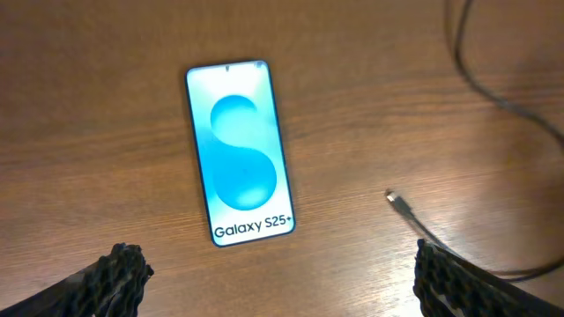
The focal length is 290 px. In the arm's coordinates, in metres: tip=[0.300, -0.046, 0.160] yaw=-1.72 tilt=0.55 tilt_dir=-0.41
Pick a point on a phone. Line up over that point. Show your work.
Phone: pixel (245, 184)
Spot straight below the gripper: (253, 210)
Offset right in the picture ≈ -0.008 m
Offset up in the picture ≈ 0.023 m
Picture right, in the arm's axes = (cos(yaw), sin(yaw)) = (cos(-1.72), sin(-1.72)) = (-0.149, -0.989)
Picture up, in the arm's axes = (-sin(yaw), cos(yaw)) = (0.989, -0.149)
Move = offset right × picture right + offset up × picture up = -0.008 × (-0.149, -0.989) + 0.023 × (0.989, -0.149) = (0.024, 0.004) m
Target = tip + move = (0.300, -0.046) + (0.024, 0.004) = (0.324, -0.042) m
Distance to move = √(0.024² + 0.004²) = 0.024 m
Lined up to begin with (within 0.02 m)? 0.024 ≥ 0.02, so no
